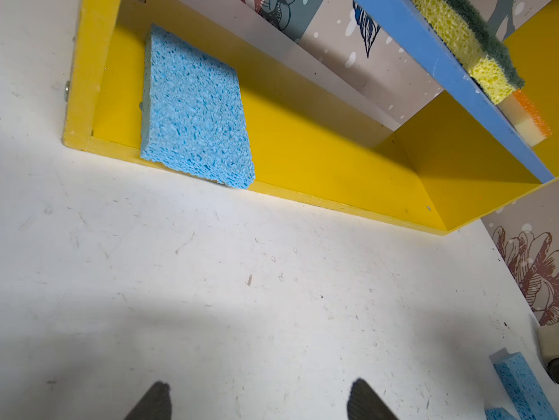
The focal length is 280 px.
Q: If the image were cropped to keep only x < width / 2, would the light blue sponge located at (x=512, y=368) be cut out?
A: yes
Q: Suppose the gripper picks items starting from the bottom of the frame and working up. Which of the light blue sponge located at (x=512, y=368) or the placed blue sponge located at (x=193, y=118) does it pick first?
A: the light blue sponge
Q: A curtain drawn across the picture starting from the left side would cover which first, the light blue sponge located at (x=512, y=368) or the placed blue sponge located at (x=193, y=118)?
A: the placed blue sponge
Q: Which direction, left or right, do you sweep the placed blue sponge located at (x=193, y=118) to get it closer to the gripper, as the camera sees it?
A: right
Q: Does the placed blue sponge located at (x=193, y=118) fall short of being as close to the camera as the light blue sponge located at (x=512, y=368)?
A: no
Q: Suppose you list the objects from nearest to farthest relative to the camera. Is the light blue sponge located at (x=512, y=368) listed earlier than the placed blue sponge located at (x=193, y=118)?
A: no
